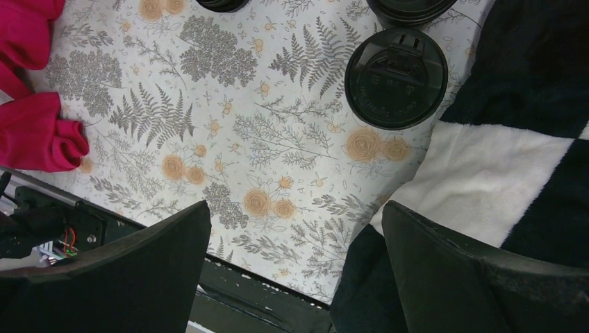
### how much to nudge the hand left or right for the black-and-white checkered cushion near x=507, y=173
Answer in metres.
That's 0.162 m to the right.

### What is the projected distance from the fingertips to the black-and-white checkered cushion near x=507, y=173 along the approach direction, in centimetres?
Roughly 6.3 cm.

